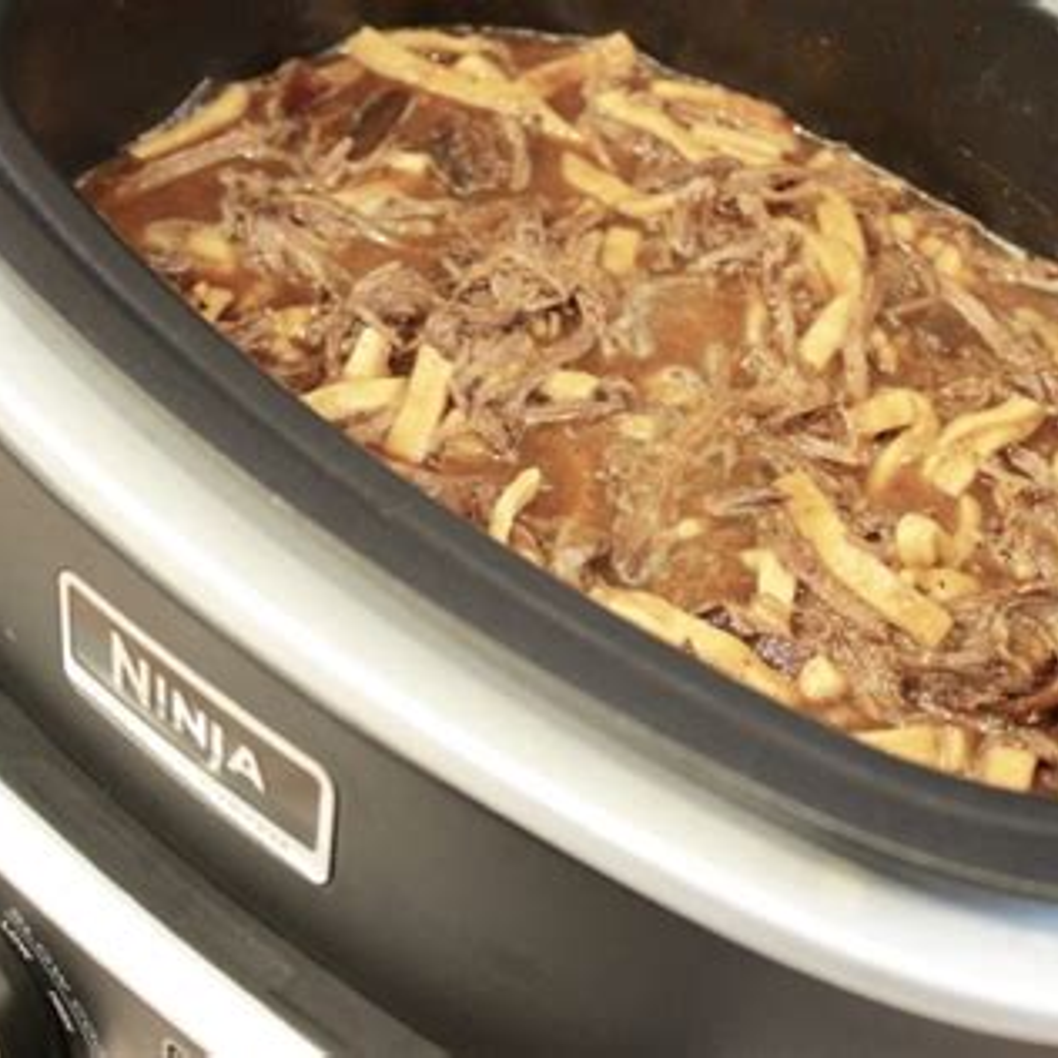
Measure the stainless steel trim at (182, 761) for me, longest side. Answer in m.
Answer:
0.068
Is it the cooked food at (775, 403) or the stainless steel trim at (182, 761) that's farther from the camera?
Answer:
cooked food
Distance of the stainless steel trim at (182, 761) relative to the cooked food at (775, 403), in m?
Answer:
0.179
